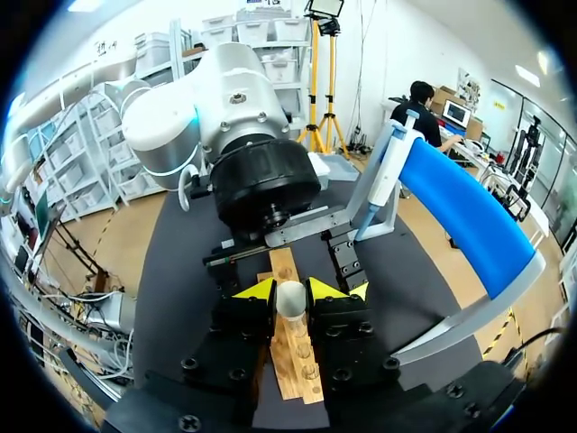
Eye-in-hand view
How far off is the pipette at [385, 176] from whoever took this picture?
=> It's about 23.4 cm away.
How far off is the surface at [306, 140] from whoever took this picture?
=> It's about 216.1 cm away.
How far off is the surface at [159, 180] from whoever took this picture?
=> It's about 24.2 cm away.
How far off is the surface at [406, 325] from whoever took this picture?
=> It's about 25.8 cm away.
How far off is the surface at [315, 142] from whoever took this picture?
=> It's about 179.5 cm away.
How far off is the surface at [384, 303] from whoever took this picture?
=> It's about 29.9 cm away.
